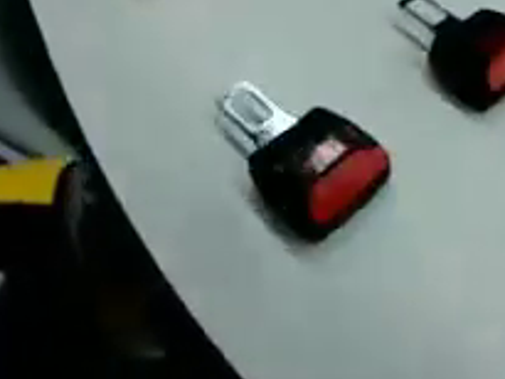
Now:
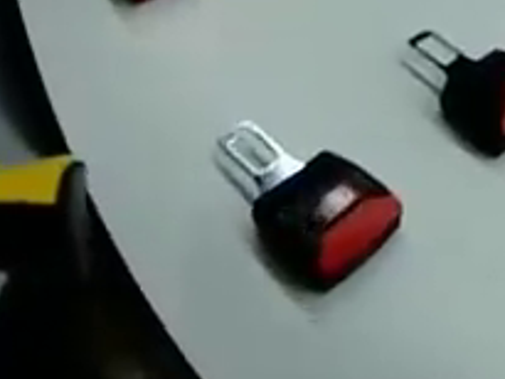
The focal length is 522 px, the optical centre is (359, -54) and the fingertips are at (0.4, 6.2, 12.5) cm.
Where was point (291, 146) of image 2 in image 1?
[285, 104]
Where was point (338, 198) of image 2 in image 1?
[328, 150]
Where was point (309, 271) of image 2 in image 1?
[302, 222]
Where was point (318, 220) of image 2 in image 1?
[309, 172]
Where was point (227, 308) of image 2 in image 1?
[230, 260]
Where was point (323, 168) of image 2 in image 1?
[315, 123]
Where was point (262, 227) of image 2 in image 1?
[258, 181]
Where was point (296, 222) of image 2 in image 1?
[289, 174]
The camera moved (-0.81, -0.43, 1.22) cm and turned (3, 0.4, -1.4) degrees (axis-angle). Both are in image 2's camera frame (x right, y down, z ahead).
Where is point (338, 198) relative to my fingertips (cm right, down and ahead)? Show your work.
In image 1: (328, 150)
Lens distortion: significant, but it mostly cancels in the depth
Corrected for the turn = (328, 150) rotated by (-3, -0.4, 1.4) degrees = (318, 181)
Parallax in x = 318 - 338 = -20 px
Pixels from centre = 318 - 359 = -41 px
Depth = (focal length × move right - pixels from centre × move ahead) / parallax = (522 × (-0.81) - (-41) × 1.22) / (-20) = (-422.82 - (-50.02)) / (-20) = -372.8 / (-20) = 18.6 cm
Right of the camera ≈ -0.8 cm
Down from the camera ≈ 9.8 cm
From the fingertips = (right, down, depth) - fingertips = (-0.8, 9.8, 18.6) - (0.4, 6.2, 12.5) = (-1.2, 3.6, 6.1) cm
Between the fingers? no
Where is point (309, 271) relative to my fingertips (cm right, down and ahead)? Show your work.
In image 1: (302, 222)
Lens distortion: significant, but it mostly cancels in the depth
Corrected for the turn = (302, 222) rotated by (-3, -0.4, 1.4) degrees = (289, 257)
Parallax in x = 289 - 309 = -20 px
Pixels from centre = 289 - 359 = -70 px
Depth = (focal length × move right - pixels from centre × move ahead) / parallax = (522 × (-0.81) - (-70) × 1.22) / (-20) = (-422.82 - (-85.4)) / (-20) = -337.42 / (-20) = 16.9 cm
Right of the camera ≈ -1.9 cm
Down from the camera ≈ 12.3 cm
From the fingertips = (right, down, depth) - fingertips = (-1.9, 12.3, 16.9) - (0.4, 6.2, 12.5) = (-2.3, 6.1, 4.4) cm
Between the fingers? no
